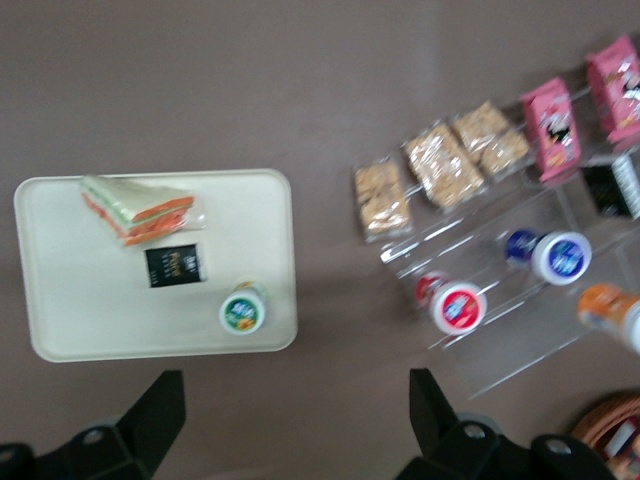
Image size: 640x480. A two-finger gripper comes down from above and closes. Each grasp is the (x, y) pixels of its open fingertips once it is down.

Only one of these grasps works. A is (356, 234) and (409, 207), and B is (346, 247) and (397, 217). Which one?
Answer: A

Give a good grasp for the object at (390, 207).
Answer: [[350, 204], [409, 193]]

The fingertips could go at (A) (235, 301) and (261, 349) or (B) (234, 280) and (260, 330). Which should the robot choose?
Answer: B

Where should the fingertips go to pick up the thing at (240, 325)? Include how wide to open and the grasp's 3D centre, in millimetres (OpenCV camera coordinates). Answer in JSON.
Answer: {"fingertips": [[219, 295], [270, 319]], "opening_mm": 75, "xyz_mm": [-106, 90, 517]}

